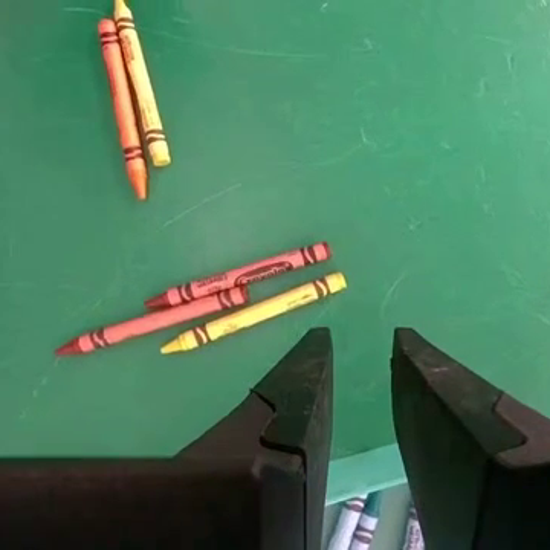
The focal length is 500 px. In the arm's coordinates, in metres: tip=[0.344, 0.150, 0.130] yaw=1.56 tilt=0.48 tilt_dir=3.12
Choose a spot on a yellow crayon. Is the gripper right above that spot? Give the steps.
Yellow crayon: pixel (307, 292)
Spot straight below the gripper: (345, 343)
Offset right in the picture ≈ -0.018 m
Offset up in the picture ≈ 0.025 m
Picture right, in the arm's axes = (cos(yaw), sin(yaw)) = (cos(1.56), sin(1.56)) = (0.011, 1.000)
Picture up, in the arm's axes = (-sin(yaw), cos(yaw)) = (-1.000, 0.011)
Move = offset right * picture right + offset up * picture up = -0.018 * (0.011, 1.000) + 0.025 * (-1.000, 0.011) = (-0.025, -0.018) m
Target = tip + move = (0.344, 0.150) + (-0.025, -0.018) = (0.319, 0.132) m
Length of the move = sqrt((-0.025)^2 + (-0.018)^2) = 0.031 m
Lined up (within 0.02 m)? 0.031 >= 0.02, so no
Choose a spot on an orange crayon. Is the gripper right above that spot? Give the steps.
Orange crayon: pixel (107, 28)
Spot straight below the gripper: (345, 343)
Offset right in the picture ≈ -0.118 m
Offset up in the picture ≈ 0.155 m
Picture right, in the arm's axes = (cos(yaw), sin(yaw)) = (cos(1.56), sin(1.56)) = (0.011, 1.000)
Picture up, in the arm's axes = (-sin(yaw), cos(yaw)) = (-1.000, 0.011)
Move = offset right * picture right + offset up * picture up = -0.118 * (0.011, 1.000) + 0.155 * (-1.000, 0.011) = (-0.156, -0.116) m
Target = tip + move = (0.344, 0.150) + (-0.156, -0.116) = (0.188, 0.034) m
Length of the move = sqrt((-0.156)^2 + (-0.116)^2) = 0.194 m
Lined up (within 0.02 m)? 0.194 >= 0.02, so no
